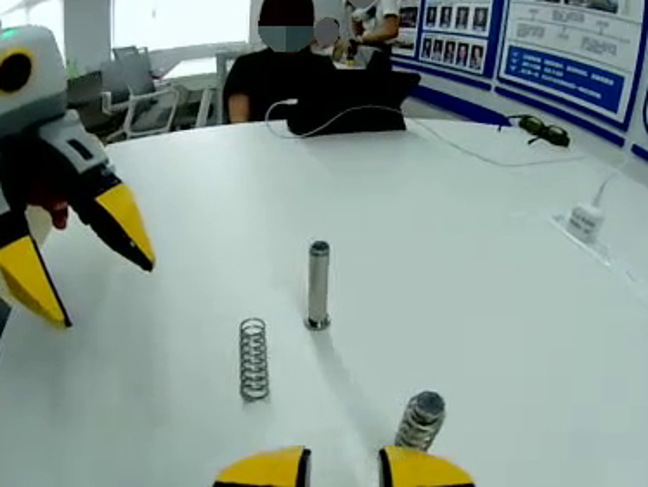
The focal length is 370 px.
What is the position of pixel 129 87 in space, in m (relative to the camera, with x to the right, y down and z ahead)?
(-1.143, -0.933, 1.781)

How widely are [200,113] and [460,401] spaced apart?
78.32 inches

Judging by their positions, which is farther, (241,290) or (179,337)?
(241,290)

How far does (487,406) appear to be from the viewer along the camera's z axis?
0.573 ft

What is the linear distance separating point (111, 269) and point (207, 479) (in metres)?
0.20

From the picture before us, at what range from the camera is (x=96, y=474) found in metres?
0.13

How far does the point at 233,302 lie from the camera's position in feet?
0.80

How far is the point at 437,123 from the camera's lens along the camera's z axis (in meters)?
0.78

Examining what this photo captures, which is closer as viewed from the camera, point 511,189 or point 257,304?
point 257,304

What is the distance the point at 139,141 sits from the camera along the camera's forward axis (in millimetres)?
599

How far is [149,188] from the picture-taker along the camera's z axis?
0.41 meters

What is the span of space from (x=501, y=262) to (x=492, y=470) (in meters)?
0.20

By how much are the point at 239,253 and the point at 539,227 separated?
0.33 meters

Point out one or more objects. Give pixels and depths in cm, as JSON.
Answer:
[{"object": "loose spring", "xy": [253, 359], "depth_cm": 19.0}, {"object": "sprung pin", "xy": [421, 415], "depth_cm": 11.4}, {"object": "bare pin", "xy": [319, 283], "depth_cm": 20.7}]

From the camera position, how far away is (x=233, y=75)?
114.8cm

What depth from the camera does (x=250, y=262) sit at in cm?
28.4

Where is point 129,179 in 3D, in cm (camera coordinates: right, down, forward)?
(-26.2, -9.1, 43.7)

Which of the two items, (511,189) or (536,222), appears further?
(511,189)
